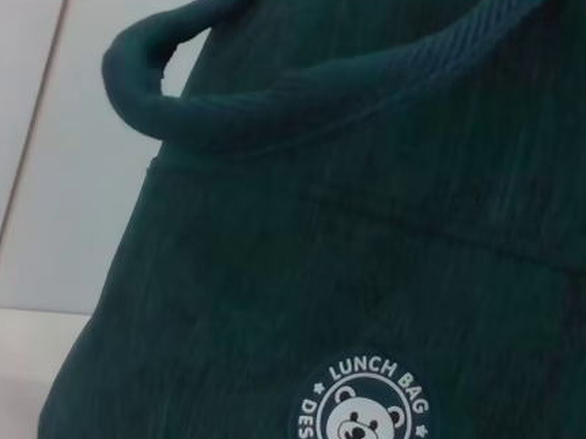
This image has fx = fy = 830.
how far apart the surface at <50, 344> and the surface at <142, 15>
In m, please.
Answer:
roughly 0.19 m
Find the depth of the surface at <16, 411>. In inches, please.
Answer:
roughly 14 in
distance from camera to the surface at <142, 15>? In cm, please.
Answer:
roughly 46 cm
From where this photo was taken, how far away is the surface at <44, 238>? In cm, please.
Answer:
roughly 47 cm
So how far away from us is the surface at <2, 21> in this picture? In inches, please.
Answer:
roughly 16 in
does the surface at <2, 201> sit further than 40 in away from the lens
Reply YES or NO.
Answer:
NO
